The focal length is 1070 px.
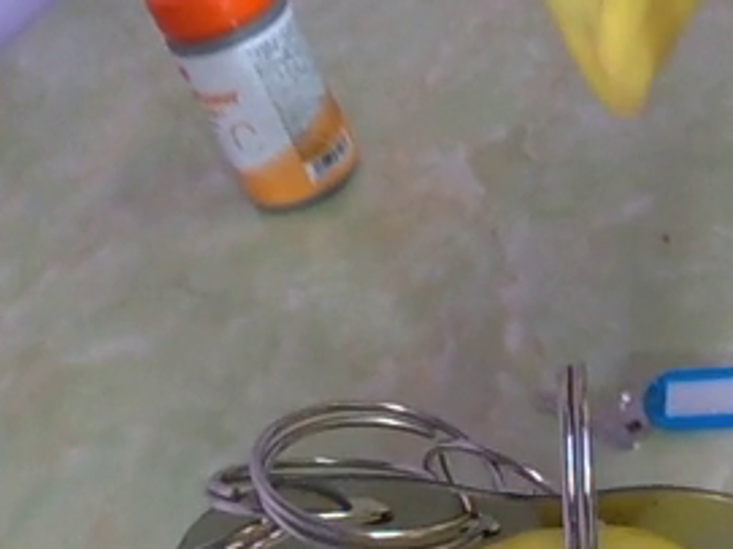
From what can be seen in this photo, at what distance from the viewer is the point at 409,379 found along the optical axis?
0.377m

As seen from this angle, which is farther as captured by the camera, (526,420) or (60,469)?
(60,469)

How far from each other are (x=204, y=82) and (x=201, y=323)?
0.098 metres

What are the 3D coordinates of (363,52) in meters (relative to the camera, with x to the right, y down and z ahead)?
(-0.001, -0.121, 0.584)

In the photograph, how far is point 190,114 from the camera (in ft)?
1.963

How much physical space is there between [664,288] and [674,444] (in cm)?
7.0

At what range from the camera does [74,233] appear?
0.543m

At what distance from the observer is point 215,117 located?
0.464 metres

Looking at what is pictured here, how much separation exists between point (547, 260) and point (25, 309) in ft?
0.791

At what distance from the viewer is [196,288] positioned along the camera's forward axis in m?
0.470

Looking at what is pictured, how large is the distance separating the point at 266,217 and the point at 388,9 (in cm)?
18.8

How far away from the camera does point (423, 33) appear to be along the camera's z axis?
1.893 ft

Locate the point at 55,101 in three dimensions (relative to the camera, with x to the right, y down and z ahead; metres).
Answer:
(-0.184, -0.106, 0.679)

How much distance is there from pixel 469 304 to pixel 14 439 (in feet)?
0.589

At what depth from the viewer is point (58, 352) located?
46.9 cm

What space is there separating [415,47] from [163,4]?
17.3 cm

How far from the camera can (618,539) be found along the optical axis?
88 mm

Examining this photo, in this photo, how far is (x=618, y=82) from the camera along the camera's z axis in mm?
104

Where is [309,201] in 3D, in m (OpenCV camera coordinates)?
(-0.024, -0.033, 0.487)

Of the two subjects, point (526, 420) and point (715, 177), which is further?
point (715, 177)
